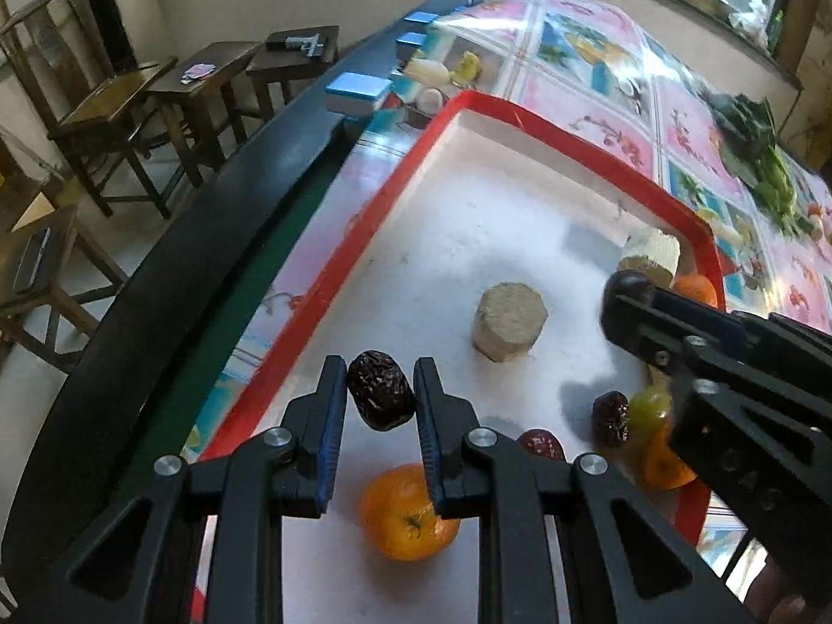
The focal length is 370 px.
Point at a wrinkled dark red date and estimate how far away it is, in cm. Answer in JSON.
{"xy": [380, 398], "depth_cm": 10.4}
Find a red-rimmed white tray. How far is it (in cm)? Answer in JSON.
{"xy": [384, 193], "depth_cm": 15.5}
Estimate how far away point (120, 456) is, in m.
0.125
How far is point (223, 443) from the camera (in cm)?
10.4
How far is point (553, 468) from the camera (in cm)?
6.5
